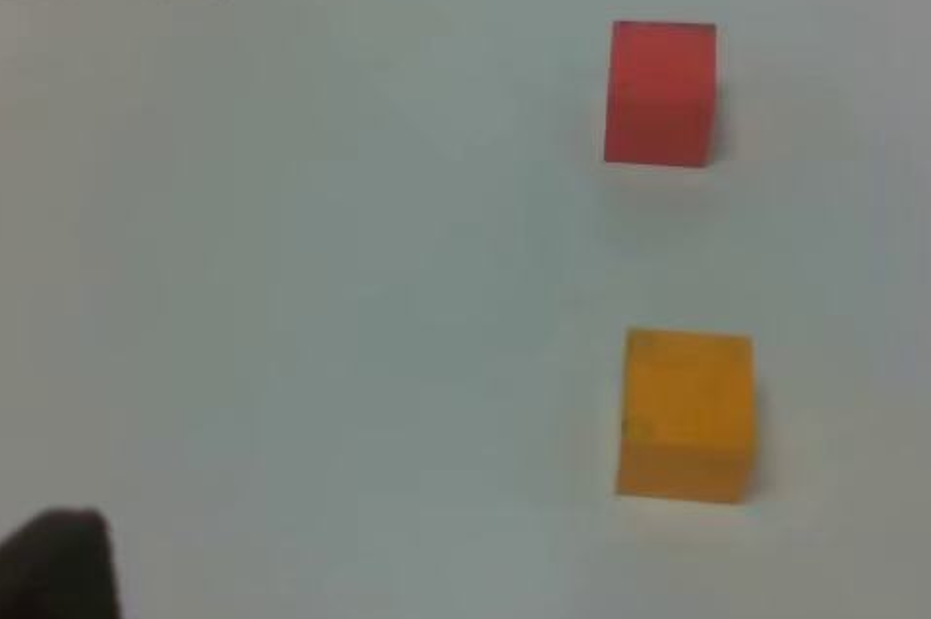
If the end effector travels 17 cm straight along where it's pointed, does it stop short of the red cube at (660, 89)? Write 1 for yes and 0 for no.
1

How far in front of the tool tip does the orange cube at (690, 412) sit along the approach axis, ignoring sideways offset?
Approximately 20.9 cm.

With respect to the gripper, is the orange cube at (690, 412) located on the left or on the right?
Right.

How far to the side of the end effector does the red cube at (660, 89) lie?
Right by 7.2 cm.

